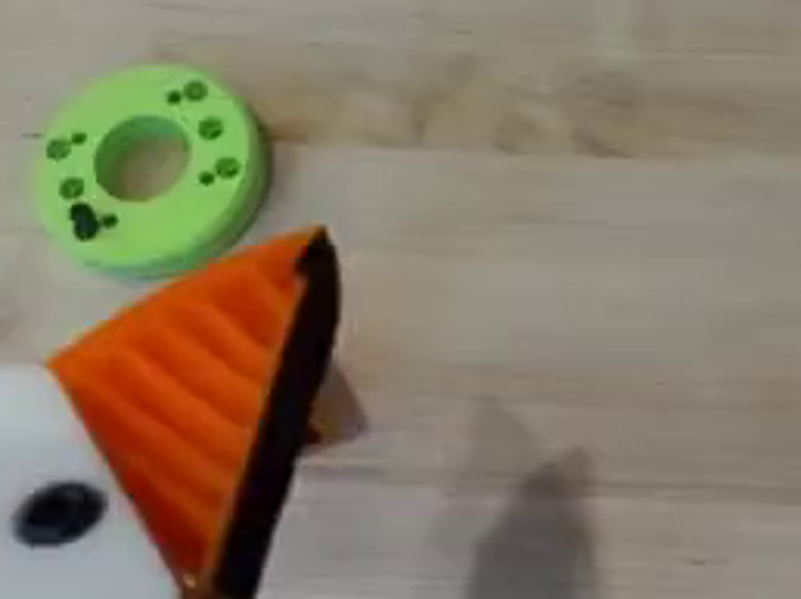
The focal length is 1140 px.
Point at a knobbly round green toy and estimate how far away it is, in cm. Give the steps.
Pixel: (144, 237)
Edge pixels: (69, 252), (227, 94)
Span in the image = sqrt((227 - 69)^2 + (252 - 94)^2) = 223 px
Real span: about 8.5 cm
Depth = focal length * real span / span in the image = 1140 * 8.5 / 223 = 43.5 cm
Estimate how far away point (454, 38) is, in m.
0.49
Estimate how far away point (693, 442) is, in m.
0.42
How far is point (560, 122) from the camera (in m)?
0.47
